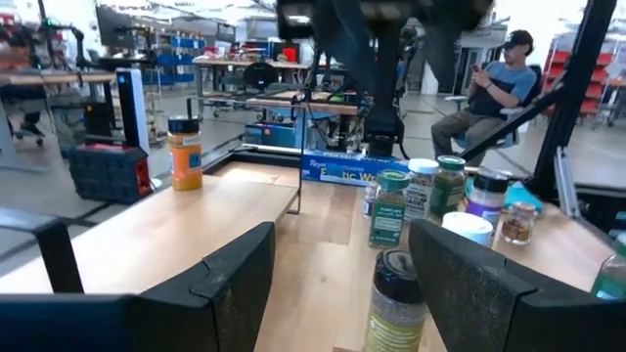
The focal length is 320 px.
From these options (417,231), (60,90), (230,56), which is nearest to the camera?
(417,231)

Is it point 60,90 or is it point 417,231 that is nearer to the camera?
point 417,231

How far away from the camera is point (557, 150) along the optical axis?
674mm

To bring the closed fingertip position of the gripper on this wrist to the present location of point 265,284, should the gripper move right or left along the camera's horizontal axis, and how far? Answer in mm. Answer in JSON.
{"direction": "left", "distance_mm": 23}

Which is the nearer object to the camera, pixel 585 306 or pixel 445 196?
pixel 585 306

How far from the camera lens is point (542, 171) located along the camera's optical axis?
2.286 feet

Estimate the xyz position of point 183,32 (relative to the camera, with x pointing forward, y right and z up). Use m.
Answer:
(4.070, -1.705, 1.889)

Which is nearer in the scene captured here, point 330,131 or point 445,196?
point 445,196

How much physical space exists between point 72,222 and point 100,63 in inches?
92.58

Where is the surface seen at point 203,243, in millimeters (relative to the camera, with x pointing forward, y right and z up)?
(354, -124, -73)

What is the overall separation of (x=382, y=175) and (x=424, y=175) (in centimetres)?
10.4

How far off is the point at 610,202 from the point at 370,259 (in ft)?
2.161

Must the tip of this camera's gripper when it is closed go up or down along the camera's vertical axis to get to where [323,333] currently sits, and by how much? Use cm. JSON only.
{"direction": "down", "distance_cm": 12.7}

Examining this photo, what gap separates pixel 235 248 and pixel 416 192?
1.504ft

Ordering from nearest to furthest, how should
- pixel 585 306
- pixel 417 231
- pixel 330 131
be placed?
pixel 585 306
pixel 417 231
pixel 330 131

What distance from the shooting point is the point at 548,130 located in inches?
26.78

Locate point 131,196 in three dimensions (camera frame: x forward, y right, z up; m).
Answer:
(2.302, -1.342, -0.127)

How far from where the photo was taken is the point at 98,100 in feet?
11.262

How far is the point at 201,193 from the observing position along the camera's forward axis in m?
0.493

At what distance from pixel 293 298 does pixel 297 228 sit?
0.506 feet

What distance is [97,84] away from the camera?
11.427ft

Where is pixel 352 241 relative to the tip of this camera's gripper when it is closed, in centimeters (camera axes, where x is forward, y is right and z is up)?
(35.0, 4.4, -7.1)

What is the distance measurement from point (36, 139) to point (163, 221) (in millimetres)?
4132

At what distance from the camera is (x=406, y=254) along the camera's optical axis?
0.248m

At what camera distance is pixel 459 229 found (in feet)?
0.963

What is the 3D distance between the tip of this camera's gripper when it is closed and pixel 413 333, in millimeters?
173

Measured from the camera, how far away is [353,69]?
0.230 metres
